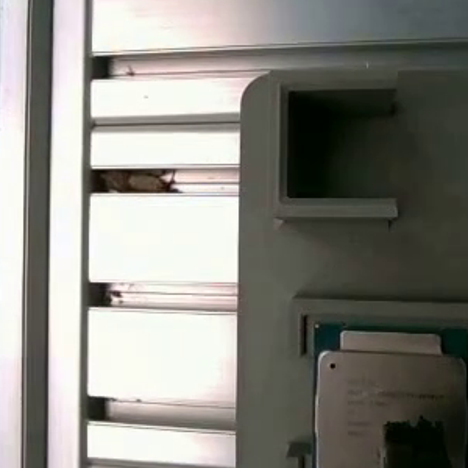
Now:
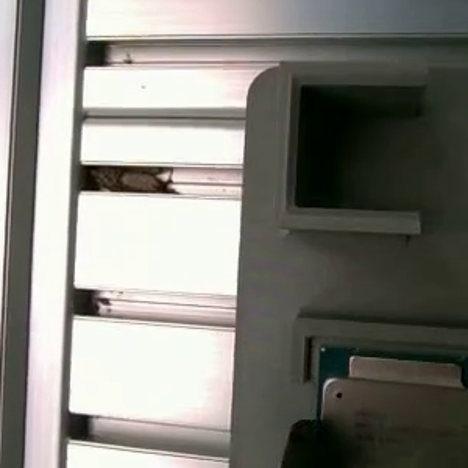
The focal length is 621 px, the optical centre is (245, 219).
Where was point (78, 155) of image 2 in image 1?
[88, 160]
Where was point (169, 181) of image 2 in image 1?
[172, 182]
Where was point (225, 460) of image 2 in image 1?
[232, 433]
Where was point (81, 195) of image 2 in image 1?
[92, 197]
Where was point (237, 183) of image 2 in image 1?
[235, 181]
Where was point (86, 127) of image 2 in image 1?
[95, 135]
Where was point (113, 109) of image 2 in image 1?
[118, 118]
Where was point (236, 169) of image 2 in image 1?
[233, 168]
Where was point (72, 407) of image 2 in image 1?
[91, 392]
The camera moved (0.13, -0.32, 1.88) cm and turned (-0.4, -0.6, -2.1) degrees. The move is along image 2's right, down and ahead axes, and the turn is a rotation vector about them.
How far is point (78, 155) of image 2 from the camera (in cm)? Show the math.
Match in image 1: (88, 160)
Lens distortion: small
Without the rotation = (88, 160) rotated by (0.4, 0.6, 2.1) degrees = (97, 150)
Shift in x = 97 - 78 = 19 px
Pixels from centre = 97 - 245 = -148 px
Depth = (focal length * move right - pixels from centre * move ahead) / shift = (621 * 0.13 - (-148) * 1.88) / 19 = (80.73 - (-278.24)) / 19 = 358.97 / 19 = 18.9 cm
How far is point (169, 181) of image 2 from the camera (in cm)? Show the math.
Match in image 1: (172, 182)
Lens distortion: small
Without the rotation = (172, 182) rotated by (0.4, 0.6, 2.1) degrees = (180, 175)
Shift in x = 180 - 169 = 11 px
Pixels from centre = 180 - 245 = -65 px
Depth = (focal length * move right - pixels from centre * move ahead) / shift = (621 * 0.13 - (-65) * 1.88) / 11 = (80.73 - (-122.2)) / 11 = 202.93 / 11 = 18.4 cm
